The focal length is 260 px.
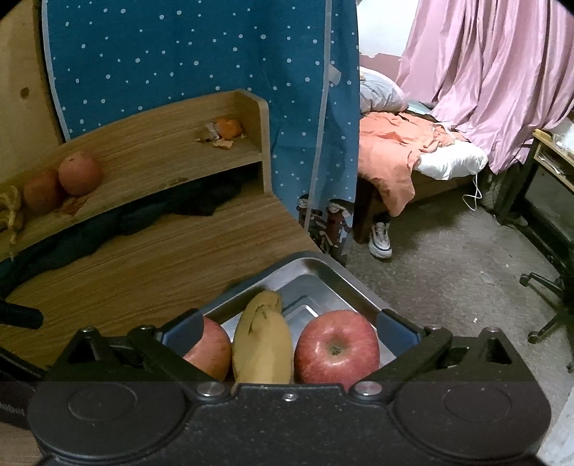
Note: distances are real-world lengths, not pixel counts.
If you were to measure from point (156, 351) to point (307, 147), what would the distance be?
445mm

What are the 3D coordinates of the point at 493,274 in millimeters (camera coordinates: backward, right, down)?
(-1184, 1145, 156)

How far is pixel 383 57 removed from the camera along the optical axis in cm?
208.8

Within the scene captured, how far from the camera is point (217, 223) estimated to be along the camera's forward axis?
34.7 centimetres

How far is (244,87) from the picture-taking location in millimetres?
369

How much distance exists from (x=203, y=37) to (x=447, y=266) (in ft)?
4.62

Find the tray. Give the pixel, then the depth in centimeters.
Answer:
(323,267), 28.0 centimeters

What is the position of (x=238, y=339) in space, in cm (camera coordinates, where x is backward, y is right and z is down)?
(-19.4, -3.9, 7.1)

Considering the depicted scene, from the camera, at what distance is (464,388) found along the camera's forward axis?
48 mm

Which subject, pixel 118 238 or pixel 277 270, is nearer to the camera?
pixel 277 270

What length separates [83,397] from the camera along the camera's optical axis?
0.04 meters

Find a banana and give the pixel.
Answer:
(264, 341)

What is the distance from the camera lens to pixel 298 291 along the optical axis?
0.888 ft

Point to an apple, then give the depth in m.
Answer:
(337, 350), 0.177 m

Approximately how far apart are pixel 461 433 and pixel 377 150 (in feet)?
4.00

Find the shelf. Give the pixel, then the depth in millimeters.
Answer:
(179, 143), 372 millimeters

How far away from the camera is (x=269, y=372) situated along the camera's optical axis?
0.15 metres

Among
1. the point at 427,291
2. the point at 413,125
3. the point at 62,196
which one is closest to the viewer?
the point at 62,196

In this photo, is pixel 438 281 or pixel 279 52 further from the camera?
pixel 438 281

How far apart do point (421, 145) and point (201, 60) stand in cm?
126.8

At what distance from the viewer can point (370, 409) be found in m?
0.05
